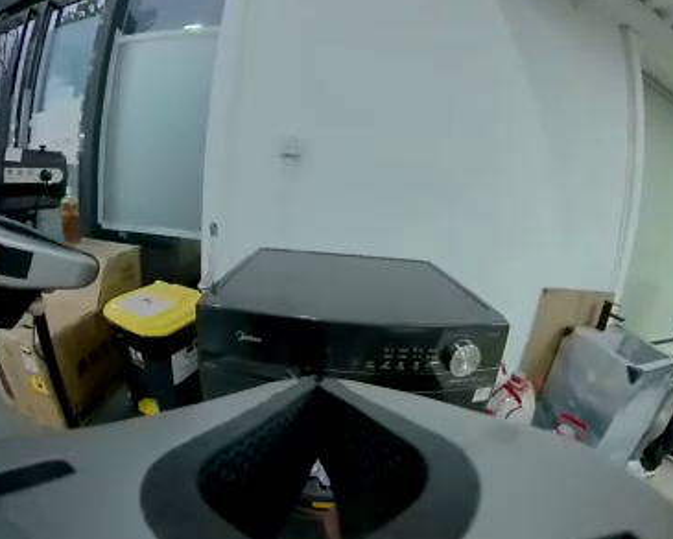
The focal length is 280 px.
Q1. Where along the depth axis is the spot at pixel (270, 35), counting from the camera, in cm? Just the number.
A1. 93.8

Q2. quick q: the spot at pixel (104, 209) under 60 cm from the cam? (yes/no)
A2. no

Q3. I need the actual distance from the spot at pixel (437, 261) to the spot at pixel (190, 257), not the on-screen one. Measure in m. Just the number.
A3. 1.535

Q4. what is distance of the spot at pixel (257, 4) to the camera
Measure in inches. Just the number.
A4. 35.0

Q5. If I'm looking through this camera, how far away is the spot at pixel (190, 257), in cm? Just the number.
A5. 174.8

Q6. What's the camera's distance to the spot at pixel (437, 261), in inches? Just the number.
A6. 48.3

